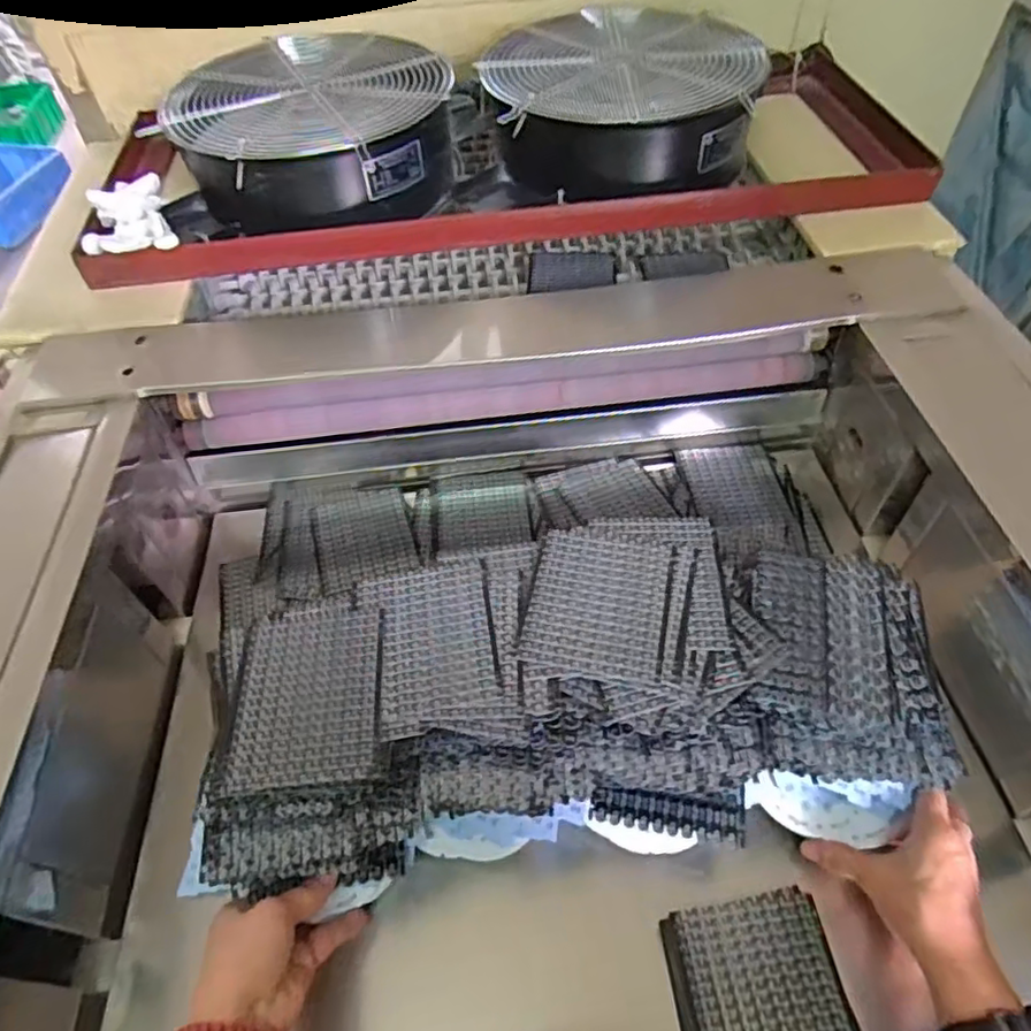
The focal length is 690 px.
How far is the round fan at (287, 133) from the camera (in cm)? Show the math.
Endpoints: (155, 123), (451, 93)
Actual size ≈ 34.2 cm
Size in pixels = √((451 - 155)² + (123 - 93)²) = 298 px
Distance = focal length × actual size / size in pixels = 690 × 34.2 / 298 = 79.2 cm
